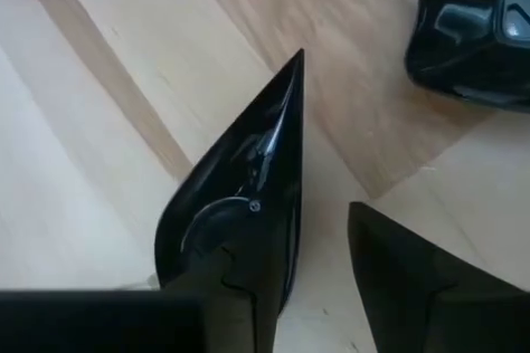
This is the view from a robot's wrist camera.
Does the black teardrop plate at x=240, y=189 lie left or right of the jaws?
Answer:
Left.
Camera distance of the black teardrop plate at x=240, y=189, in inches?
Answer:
4in.
